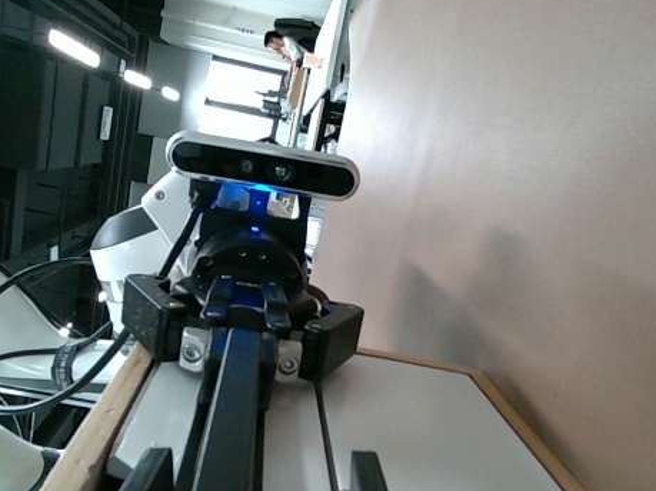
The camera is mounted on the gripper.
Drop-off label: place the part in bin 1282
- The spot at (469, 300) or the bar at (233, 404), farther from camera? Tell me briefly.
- The spot at (469, 300) sits farther back.
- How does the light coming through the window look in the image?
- Very bright and overexposed
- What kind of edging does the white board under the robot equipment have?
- Light brown, wood-like edging
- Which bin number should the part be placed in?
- Bin 1282
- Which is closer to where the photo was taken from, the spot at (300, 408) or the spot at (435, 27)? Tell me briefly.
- Looks like the spot at (300, 408).
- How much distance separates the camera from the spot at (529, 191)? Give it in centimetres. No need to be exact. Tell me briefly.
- 34 cm.
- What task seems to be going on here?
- It isn't clear; the view mainly shows robot equipment with a camera on it, and no object is being handled.
